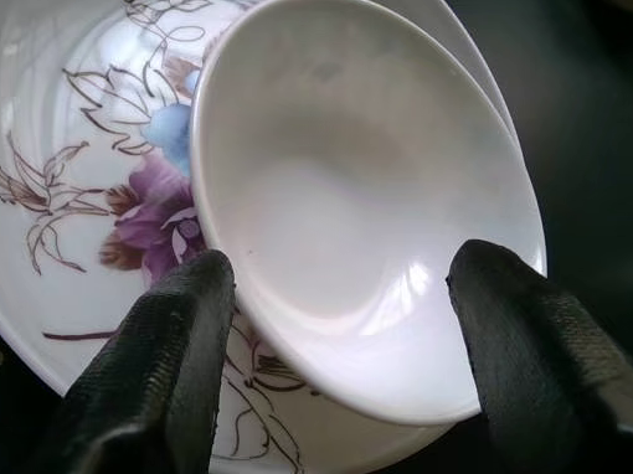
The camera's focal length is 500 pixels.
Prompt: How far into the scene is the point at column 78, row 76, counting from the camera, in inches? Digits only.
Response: 5.8

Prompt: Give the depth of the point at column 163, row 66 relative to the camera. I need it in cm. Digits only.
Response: 16.4

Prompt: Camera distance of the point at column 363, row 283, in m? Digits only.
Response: 0.180

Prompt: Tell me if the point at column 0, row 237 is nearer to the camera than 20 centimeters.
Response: yes

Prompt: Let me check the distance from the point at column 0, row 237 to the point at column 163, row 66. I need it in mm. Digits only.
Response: 77

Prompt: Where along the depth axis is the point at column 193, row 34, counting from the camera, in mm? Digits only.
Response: 174

